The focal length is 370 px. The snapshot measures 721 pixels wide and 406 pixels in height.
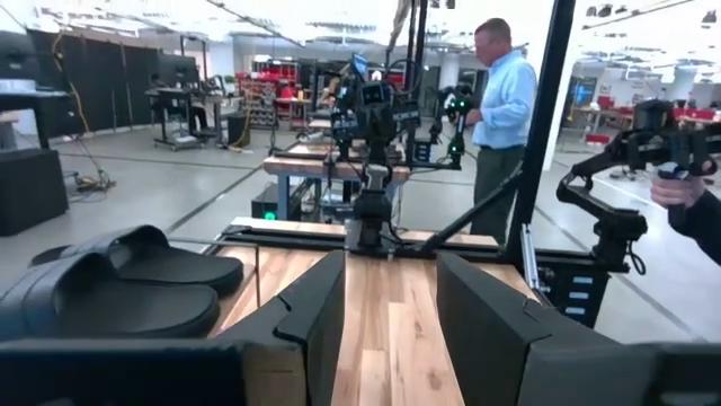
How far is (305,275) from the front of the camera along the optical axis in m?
0.09

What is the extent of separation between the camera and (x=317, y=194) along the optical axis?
2.85 metres

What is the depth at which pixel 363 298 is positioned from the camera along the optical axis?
755 mm

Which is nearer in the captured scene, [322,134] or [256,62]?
[322,134]

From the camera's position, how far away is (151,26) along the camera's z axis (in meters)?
5.58

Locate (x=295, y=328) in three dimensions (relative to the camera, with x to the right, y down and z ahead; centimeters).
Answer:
(-1.1, 2.1, 6.1)

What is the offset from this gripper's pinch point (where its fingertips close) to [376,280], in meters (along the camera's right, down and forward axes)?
(0.021, 0.149, 0.721)

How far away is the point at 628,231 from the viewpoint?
89.7cm

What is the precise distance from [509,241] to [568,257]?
17.8 cm

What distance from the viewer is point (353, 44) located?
5.50 metres

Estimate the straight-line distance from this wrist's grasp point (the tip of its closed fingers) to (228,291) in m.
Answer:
0.40

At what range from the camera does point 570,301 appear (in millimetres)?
952

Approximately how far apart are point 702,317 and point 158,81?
22.995 feet

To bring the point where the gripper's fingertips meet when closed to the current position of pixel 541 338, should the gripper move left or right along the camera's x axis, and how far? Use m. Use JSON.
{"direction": "right", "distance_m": 0.019}

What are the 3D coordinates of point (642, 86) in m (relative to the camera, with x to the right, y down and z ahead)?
(3.834, -1.642, 4.944)

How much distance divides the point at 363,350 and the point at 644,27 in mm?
6165

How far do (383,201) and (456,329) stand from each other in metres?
0.83

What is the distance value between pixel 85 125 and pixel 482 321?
6.74 metres

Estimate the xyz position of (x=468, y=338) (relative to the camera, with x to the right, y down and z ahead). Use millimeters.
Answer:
(24, 30, 82)

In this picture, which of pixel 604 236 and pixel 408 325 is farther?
pixel 604 236

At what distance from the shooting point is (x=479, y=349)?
0.08 m

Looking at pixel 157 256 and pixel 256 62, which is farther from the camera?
pixel 256 62

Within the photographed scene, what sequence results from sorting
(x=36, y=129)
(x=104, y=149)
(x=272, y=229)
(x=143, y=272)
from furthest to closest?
(x=104, y=149) → (x=36, y=129) → (x=272, y=229) → (x=143, y=272)

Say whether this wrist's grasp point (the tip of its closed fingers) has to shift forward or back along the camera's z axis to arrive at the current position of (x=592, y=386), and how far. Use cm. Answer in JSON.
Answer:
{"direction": "back", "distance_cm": 6.4}

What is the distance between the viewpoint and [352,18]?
5.30 meters

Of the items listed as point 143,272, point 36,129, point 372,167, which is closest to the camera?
point 143,272

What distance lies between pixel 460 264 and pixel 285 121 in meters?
6.01
